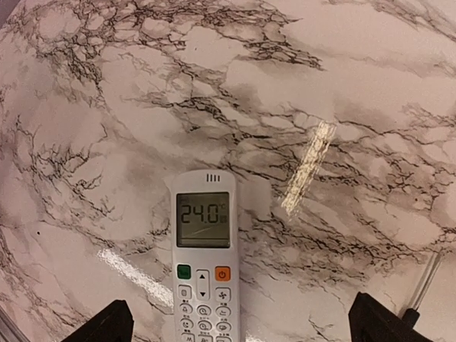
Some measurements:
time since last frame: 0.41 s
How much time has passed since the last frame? It has been 0.41 s since the last frame.
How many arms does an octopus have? An octopus has eight arms.
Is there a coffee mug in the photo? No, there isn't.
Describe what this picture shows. A white remote control with a small screen and several buttons lies on a marble-patterned surface, with dark gripper tips at the bottom edge.
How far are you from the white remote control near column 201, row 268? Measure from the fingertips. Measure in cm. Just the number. 7.5
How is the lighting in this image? The lighting is fairly dim and warm, with bright reflections on the glossy surface.
